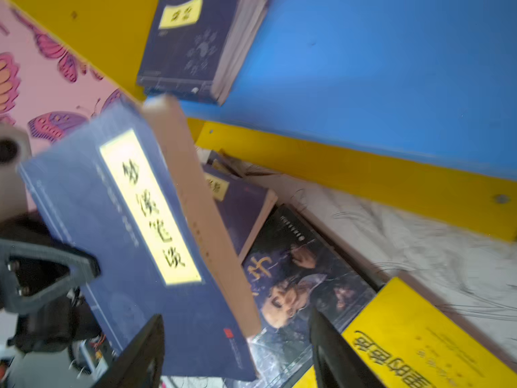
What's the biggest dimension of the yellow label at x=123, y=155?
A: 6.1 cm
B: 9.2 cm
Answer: B
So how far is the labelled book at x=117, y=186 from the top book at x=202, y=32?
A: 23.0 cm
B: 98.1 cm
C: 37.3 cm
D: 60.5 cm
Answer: A
